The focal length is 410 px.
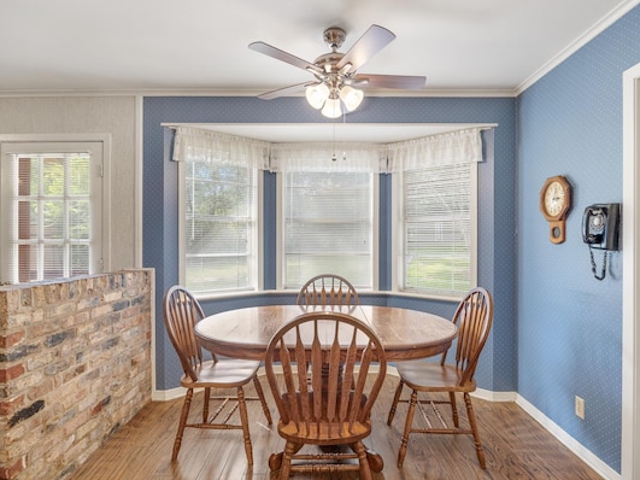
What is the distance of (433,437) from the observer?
2515mm

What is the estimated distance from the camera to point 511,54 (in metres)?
2.65

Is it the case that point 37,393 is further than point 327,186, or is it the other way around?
point 327,186

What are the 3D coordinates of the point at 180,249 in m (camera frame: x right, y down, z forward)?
(-1.13, 0.07, 3.33)

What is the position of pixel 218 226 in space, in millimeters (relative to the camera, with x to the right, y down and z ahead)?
(-910, -124, 3709)

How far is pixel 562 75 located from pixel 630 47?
0.59 meters

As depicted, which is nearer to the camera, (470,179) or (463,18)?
(463,18)

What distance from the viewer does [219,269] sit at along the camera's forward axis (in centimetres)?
370

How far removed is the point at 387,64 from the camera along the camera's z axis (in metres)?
2.81

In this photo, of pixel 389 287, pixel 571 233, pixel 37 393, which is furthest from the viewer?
pixel 389 287

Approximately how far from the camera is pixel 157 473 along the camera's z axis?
2.15m

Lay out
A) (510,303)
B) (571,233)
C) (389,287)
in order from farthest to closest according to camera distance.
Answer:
(389,287) → (510,303) → (571,233)

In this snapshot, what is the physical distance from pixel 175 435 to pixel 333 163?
2.51m

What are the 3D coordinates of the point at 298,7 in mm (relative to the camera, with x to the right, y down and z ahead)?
(-111, -1198, 2136)

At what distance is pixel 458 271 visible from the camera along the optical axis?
3.50 metres

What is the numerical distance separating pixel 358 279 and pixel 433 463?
1.97 metres

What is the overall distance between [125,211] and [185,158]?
62 cm

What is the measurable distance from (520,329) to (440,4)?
236 centimetres

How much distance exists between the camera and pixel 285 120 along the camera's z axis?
10.8ft

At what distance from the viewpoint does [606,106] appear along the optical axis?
2.18m

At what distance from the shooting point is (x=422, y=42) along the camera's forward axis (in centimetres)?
250

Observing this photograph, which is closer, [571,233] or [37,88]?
[571,233]

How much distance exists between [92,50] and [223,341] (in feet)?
6.77
